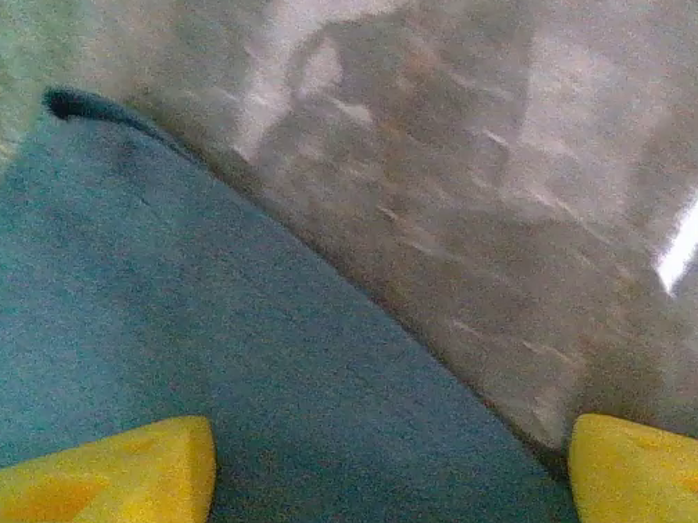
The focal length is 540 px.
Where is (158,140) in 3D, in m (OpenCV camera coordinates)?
(-0.030, -0.019, 0.086)

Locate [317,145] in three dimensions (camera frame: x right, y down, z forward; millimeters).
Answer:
(-5, -18, 84)

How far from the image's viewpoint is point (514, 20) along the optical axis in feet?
0.24

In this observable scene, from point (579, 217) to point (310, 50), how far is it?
4.8cm

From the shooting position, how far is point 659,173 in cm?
7.8

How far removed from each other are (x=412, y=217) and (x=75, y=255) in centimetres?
5.6

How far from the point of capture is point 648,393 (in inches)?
3.53

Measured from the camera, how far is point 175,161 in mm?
86

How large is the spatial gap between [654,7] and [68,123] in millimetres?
89

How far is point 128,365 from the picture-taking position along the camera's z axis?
0.317 ft

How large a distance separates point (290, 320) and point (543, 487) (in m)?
0.05

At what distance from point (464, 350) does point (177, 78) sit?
0.06 metres

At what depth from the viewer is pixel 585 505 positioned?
3.42 inches

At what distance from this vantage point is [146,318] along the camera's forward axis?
9.4 cm

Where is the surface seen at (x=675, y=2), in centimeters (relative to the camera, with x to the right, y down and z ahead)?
(4.6, -3.6, 7.0)

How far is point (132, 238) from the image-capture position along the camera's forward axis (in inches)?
3.53

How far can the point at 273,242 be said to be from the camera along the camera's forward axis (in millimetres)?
89

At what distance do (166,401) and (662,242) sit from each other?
87 millimetres
